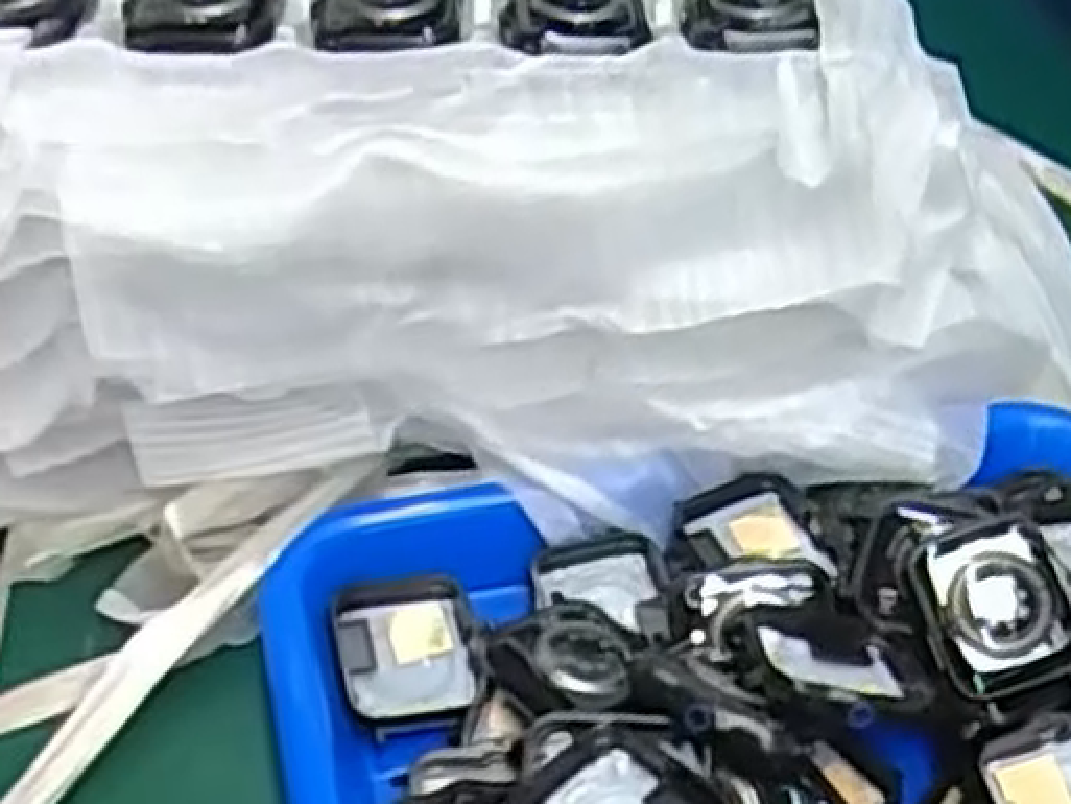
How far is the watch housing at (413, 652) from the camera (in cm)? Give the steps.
Endpoints: (404, 581), (404, 725)
Real span ≈ 3.8 cm
Span in the image = 725 - 581 = 144 px
Focal length ≈ 1520 px
Distance = focal length * real span / span in the image = 1520 * 3.8 / 144 = 40.1 cm
